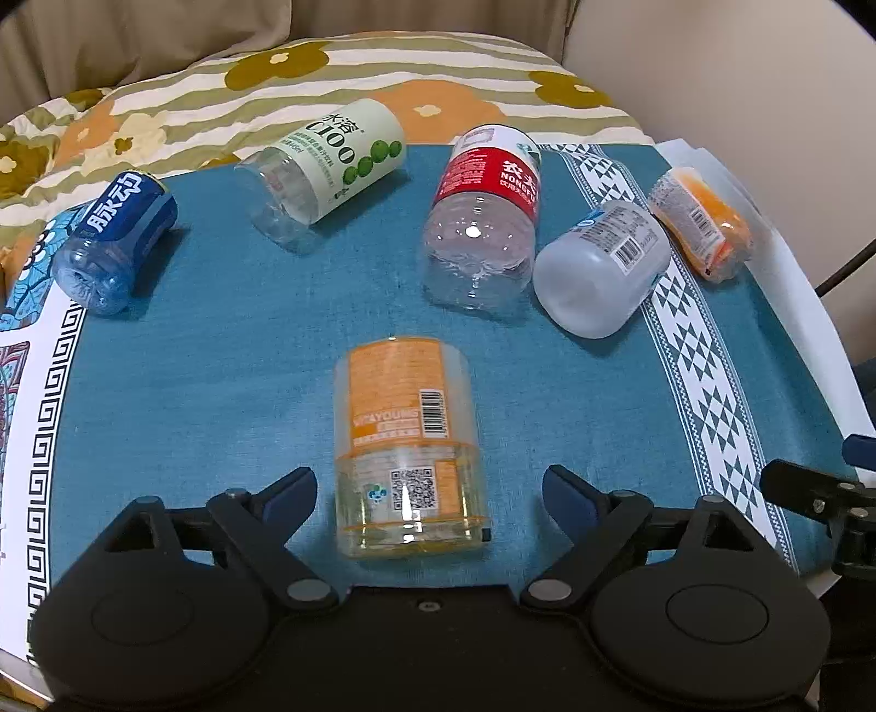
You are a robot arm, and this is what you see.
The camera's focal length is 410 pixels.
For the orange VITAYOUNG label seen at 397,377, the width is four centimetres.
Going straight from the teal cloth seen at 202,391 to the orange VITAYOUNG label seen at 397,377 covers thirteen centimetres.
